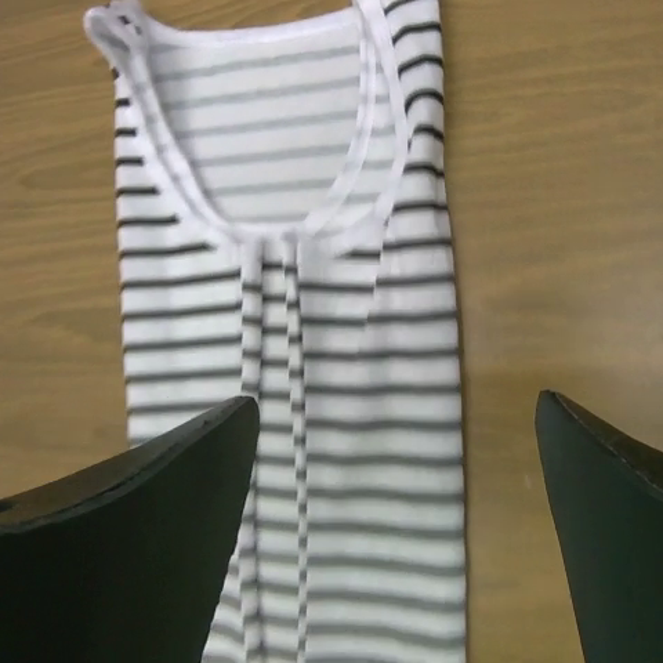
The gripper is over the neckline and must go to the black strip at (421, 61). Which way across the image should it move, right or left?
Right
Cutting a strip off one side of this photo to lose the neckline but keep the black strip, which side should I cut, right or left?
Left
